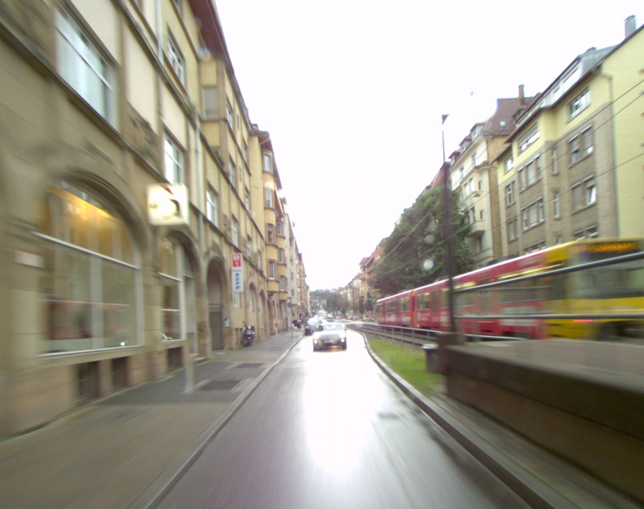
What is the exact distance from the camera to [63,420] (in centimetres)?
590

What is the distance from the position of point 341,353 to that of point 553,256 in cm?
906

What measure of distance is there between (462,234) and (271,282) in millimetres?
21988

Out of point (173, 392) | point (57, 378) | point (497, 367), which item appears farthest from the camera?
point (173, 392)

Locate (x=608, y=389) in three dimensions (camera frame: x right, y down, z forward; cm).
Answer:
(258, 122, 334)

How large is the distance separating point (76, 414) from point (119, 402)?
107 cm

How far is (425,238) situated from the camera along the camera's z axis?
43975 millimetres

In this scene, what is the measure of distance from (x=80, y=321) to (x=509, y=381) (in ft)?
28.4

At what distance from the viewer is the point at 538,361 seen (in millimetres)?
5235

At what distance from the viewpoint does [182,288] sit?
12493 millimetres

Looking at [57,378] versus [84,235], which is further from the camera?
[84,235]

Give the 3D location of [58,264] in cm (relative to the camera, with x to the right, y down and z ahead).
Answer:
(-582, 26, 849)

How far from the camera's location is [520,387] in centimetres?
374

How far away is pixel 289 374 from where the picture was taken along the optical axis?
36.6 ft

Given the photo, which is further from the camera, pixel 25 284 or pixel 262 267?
pixel 262 267

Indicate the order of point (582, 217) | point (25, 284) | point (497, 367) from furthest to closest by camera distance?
point (582, 217) > point (25, 284) > point (497, 367)

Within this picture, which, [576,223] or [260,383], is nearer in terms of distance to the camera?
[260,383]

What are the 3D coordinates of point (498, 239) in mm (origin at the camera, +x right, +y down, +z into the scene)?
(18865, -1334, 42467)

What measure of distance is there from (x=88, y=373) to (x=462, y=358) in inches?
268

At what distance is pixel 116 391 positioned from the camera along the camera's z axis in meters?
7.78

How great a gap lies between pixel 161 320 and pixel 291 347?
12.4 metres

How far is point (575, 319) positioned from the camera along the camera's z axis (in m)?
11.0

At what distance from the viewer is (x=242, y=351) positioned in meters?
18.3
